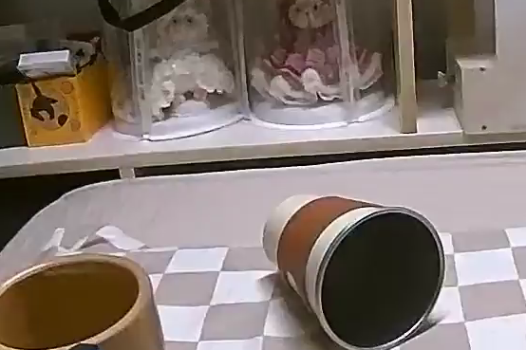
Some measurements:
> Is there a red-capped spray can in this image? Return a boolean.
False
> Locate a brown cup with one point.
(x=357, y=267)
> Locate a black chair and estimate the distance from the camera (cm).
The camera can't see the black chair from here.
